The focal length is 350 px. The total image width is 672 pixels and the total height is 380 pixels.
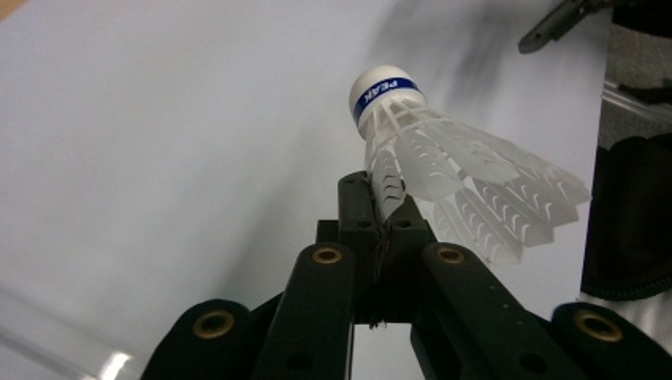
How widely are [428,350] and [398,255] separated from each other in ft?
0.069

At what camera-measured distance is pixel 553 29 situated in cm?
22.6

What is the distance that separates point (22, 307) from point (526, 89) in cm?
41.7

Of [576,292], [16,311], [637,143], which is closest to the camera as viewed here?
[16,311]

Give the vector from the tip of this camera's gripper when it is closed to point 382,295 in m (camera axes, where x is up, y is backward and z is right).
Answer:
(-0.018, 0.030, 0.002)

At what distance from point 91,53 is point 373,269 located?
12.56 inches

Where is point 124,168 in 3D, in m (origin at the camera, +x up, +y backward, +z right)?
(0.016, -0.244, -0.151)

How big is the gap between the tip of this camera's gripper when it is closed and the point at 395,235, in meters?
0.033

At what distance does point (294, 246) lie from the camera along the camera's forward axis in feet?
0.771

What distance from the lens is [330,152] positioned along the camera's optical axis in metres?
0.268

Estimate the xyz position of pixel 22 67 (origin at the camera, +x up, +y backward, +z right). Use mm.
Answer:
(97, -269, -246)

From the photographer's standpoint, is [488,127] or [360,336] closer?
[360,336]

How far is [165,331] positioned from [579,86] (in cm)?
40.7

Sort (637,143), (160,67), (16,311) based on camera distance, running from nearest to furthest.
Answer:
1. (16,311)
2. (160,67)
3. (637,143)

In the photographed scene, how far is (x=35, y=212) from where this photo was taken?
22.5cm

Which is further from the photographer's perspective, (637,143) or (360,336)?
(637,143)

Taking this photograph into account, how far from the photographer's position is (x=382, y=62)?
31.1cm

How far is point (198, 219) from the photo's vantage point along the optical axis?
23.5cm

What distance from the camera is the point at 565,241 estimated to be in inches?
10.33

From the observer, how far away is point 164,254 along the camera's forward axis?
0.223m

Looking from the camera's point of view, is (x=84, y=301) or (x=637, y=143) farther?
(x=637, y=143)

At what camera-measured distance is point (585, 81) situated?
33.5cm

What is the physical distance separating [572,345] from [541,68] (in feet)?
1.163

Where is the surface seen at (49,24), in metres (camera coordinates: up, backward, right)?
(0.140, -0.288, -0.241)

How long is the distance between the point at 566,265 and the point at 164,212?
293 mm

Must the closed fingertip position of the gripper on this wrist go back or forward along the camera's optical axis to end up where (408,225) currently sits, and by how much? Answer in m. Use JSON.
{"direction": "back", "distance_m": 0.030}

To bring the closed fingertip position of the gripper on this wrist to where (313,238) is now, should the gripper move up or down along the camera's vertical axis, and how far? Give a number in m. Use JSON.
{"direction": "down", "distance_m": 0.026}
